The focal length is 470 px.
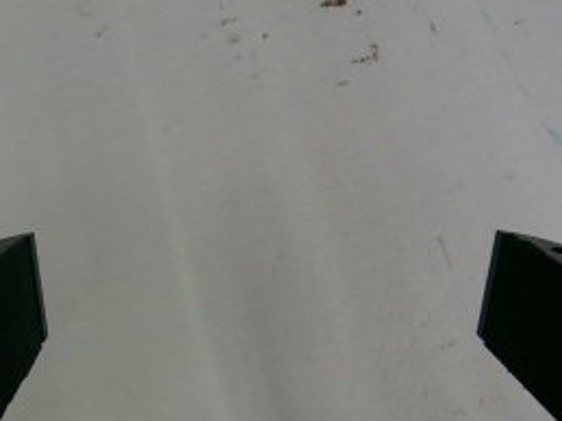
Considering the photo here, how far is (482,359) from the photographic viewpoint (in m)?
0.212

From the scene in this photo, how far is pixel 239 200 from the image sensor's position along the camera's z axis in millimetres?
219

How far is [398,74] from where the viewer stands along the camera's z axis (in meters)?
0.235

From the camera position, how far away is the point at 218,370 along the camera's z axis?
20.4cm

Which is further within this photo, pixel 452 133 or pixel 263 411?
pixel 452 133

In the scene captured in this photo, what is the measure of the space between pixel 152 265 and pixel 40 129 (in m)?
0.090

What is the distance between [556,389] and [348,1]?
0.204 metres

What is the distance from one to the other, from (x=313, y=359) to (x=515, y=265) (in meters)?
0.125

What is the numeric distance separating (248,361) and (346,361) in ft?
0.138

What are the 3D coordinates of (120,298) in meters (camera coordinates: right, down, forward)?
(-0.073, 0.040, 0.207)

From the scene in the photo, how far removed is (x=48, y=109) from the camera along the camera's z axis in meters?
0.222

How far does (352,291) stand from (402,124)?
81 millimetres

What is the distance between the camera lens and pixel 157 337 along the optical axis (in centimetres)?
20.5

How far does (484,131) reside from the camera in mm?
232

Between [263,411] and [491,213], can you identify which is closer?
[263,411]

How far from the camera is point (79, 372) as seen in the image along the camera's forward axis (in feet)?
0.654

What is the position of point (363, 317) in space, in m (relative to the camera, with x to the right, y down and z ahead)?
(0.035, 0.047, 0.212)

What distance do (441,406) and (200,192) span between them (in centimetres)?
13.9

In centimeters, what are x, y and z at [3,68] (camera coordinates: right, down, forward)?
(-14.2, -7.4, 22.5)

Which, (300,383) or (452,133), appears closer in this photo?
(300,383)

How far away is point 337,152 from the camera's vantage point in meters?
0.226
